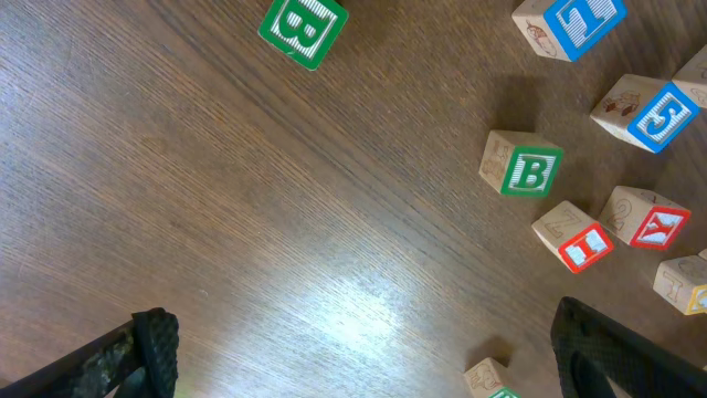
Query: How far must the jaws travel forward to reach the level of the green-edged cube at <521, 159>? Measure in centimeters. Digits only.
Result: 11.6
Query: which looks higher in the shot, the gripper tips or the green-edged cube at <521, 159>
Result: the green-edged cube at <521, 159>
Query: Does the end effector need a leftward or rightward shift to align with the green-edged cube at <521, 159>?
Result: right
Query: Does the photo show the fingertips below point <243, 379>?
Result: no
